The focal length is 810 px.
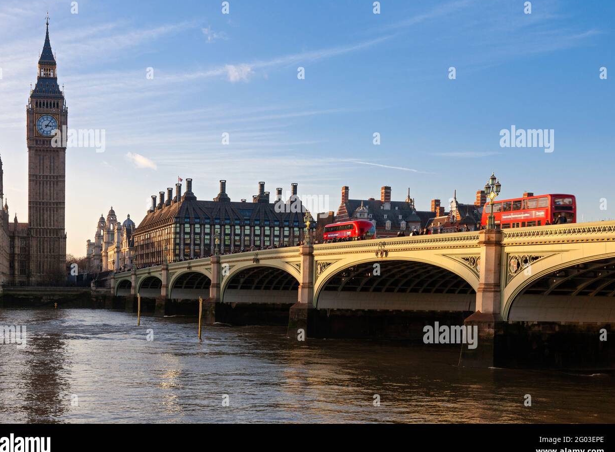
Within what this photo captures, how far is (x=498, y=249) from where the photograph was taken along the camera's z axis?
1386 inches

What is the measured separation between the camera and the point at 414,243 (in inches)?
1645

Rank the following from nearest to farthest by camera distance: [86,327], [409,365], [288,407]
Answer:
[288,407], [409,365], [86,327]

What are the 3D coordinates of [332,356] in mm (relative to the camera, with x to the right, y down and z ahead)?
(1320, 6827, 42525)

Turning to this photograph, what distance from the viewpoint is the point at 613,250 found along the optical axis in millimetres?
29328

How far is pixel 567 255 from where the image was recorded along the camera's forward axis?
1237 inches

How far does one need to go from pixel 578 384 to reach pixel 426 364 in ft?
31.1

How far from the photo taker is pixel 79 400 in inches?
1046

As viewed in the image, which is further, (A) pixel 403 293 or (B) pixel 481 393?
(A) pixel 403 293

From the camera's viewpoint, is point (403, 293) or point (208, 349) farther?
point (403, 293)

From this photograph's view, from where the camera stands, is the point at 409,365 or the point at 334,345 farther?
the point at 334,345

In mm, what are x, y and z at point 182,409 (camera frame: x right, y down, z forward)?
(-3843, 5663, 24912)

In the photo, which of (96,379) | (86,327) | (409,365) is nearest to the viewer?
(96,379)

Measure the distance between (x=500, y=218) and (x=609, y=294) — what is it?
11027 millimetres

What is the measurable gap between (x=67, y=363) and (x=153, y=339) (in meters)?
16.7

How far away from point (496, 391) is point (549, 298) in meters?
8.11

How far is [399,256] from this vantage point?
42.6 metres

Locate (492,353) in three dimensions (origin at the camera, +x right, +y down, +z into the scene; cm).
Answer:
(786, 539, 3445)

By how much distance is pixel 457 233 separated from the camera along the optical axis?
125 ft

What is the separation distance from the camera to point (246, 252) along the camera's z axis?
65.0m

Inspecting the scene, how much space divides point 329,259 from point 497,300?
1793cm

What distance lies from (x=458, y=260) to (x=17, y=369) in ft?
66.9
